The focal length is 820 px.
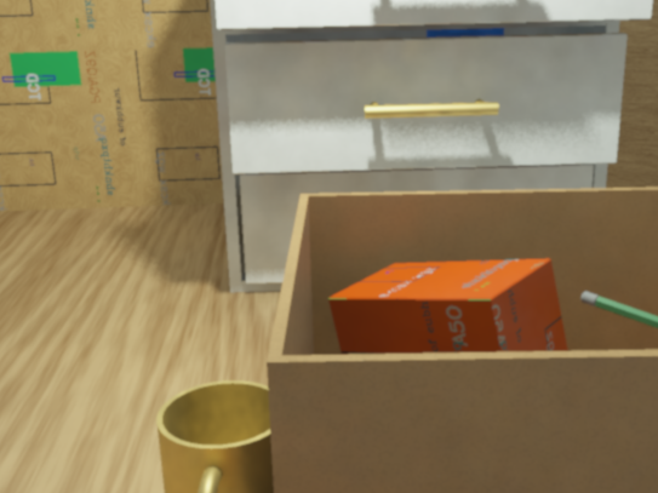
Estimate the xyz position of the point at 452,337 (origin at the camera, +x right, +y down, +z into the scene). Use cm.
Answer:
(7.0, 5.1, 46.3)

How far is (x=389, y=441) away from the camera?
349 mm

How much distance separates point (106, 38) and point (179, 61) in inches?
3.99

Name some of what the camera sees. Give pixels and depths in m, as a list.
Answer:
- box (451, 309): 0.458 m

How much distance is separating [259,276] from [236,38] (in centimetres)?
26.4

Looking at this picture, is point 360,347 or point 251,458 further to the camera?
point 360,347

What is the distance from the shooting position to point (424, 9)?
2.168ft

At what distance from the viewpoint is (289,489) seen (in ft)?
1.173

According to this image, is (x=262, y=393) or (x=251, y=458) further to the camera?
(x=262, y=393)

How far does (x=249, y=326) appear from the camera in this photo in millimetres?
784

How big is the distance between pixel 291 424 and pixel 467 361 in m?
0.078

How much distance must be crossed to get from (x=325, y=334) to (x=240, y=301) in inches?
9.74

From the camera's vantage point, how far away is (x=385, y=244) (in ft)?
1.930

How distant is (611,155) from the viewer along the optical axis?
753 millimetres

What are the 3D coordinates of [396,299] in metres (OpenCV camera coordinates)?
(0.040, 0.031, 0.482)

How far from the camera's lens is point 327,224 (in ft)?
1.917

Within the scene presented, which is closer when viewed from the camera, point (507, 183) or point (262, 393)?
point (262, 393)

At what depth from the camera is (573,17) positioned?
2.183 ft
